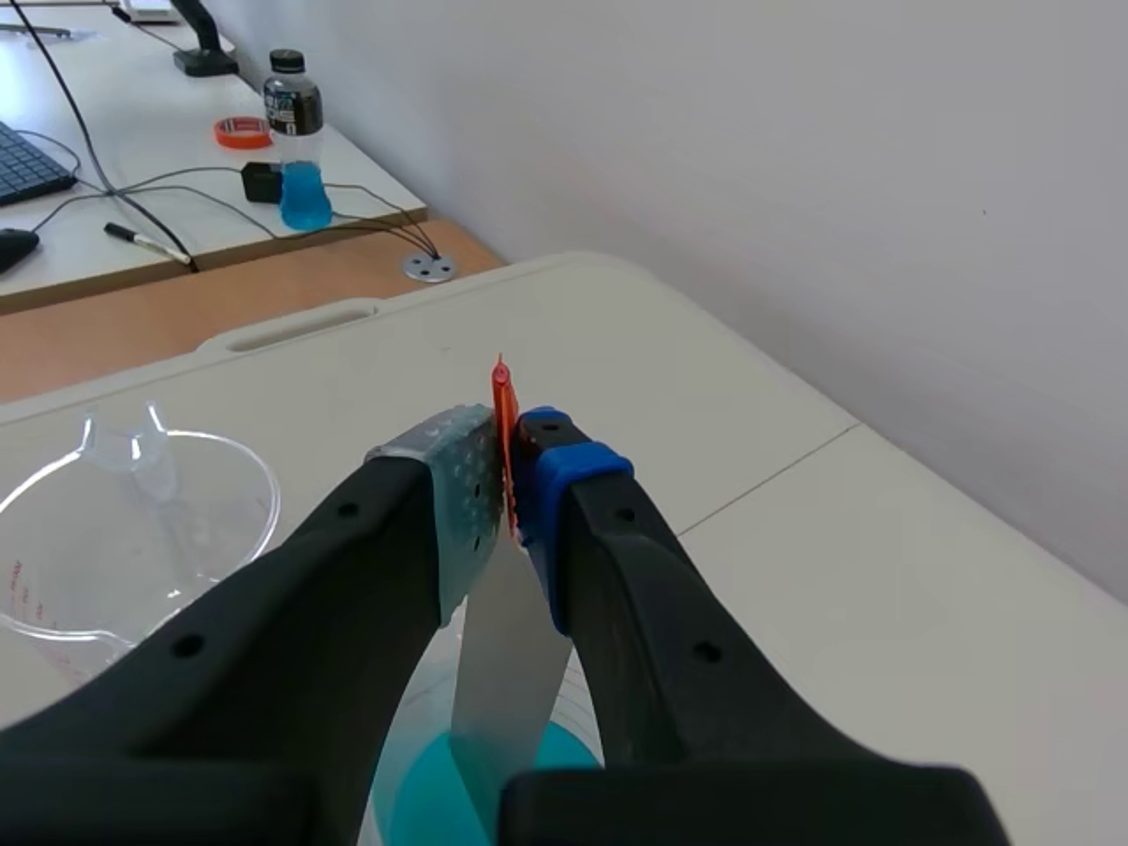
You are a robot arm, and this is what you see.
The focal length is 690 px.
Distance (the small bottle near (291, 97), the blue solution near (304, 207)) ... 152 millimetres.
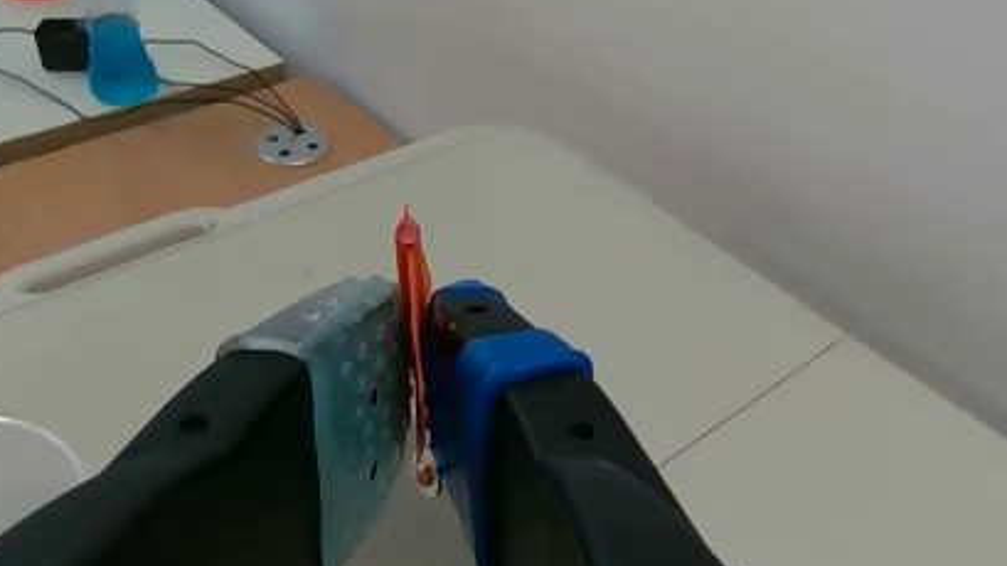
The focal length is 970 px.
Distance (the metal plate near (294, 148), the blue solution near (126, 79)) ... 193 millimetres.
